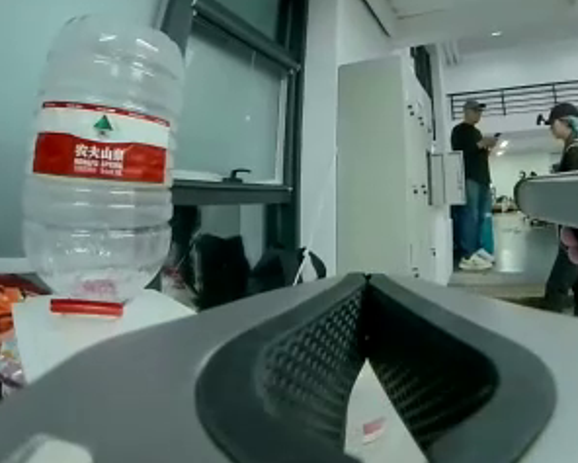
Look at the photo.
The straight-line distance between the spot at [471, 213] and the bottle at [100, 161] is 2.80m.
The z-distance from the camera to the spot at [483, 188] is 2.40m.
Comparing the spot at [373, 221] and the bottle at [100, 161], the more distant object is the spot at [373, 221].
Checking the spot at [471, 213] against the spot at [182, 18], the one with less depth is the spot at [182, 18].
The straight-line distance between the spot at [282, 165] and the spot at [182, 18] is 0.96m.
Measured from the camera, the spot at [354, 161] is 1.55m away.
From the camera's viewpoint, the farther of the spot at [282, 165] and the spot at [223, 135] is the spot at [282, 165].
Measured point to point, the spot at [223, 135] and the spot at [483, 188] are 2.37m apart.
